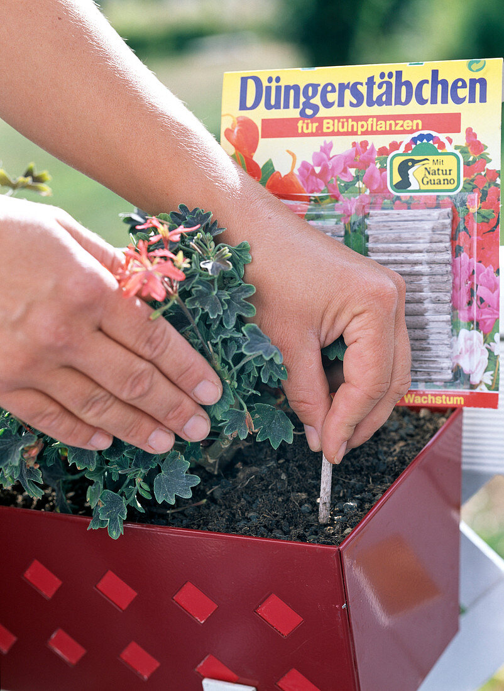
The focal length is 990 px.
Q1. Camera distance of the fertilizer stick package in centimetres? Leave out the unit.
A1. 54.3

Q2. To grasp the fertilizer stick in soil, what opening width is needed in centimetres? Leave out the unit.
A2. 0.5

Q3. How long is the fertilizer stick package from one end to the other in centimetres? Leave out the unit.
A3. 20.8

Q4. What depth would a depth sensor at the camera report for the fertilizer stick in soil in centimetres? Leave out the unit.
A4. 50.6

